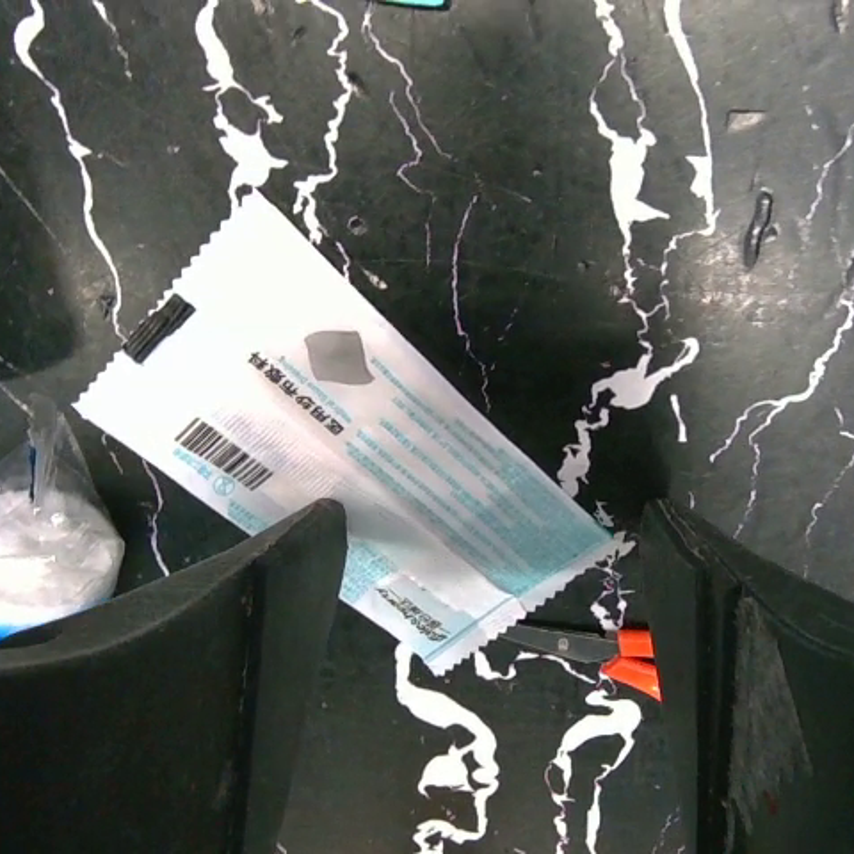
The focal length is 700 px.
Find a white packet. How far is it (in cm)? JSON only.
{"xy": [269, 392], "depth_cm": 13.8}
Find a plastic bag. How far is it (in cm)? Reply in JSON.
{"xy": [40, 543], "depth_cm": 12.8}
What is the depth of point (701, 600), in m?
0.11
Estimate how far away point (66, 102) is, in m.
0.11
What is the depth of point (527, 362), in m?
0.14
